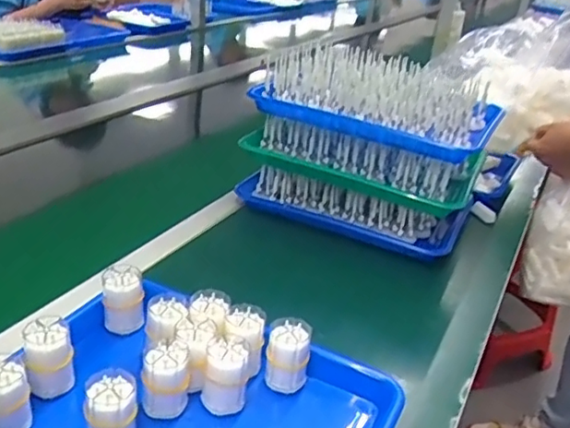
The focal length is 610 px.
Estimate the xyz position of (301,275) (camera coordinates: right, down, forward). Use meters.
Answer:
(0.026, 0.097, 0.958)

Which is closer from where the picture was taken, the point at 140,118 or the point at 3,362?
the point at 3,362

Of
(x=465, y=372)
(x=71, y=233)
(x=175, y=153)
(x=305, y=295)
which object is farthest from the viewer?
(x=71, y=233)

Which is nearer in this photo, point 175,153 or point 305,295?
point 305,295

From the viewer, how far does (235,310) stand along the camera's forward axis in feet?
1.906

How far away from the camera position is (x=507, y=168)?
1.243m

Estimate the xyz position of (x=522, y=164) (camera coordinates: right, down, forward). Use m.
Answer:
(0.467, -0.097, 1.189)

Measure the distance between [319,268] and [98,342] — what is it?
40.0 cm

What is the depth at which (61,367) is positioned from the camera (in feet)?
1.733

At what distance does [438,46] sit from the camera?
2.317 meters

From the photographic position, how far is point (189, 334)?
1.788ft

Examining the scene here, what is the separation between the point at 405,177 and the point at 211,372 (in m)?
0.431

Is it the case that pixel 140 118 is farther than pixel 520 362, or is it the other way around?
pixel 140 118

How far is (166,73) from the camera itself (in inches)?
98.92

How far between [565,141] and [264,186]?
0.493 m

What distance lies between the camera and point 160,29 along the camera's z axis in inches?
88.74

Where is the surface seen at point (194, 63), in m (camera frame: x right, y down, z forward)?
(-0.377, -0.625, 2.509)

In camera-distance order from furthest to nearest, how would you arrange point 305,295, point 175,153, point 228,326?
point 175,153
point 305,295
point 228,326

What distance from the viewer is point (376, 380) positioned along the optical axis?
57.9 centimetres

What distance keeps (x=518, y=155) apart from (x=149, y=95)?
1.723m

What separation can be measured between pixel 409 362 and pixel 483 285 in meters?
0.203

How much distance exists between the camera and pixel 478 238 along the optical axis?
0.975 metres

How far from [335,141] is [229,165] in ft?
2.419
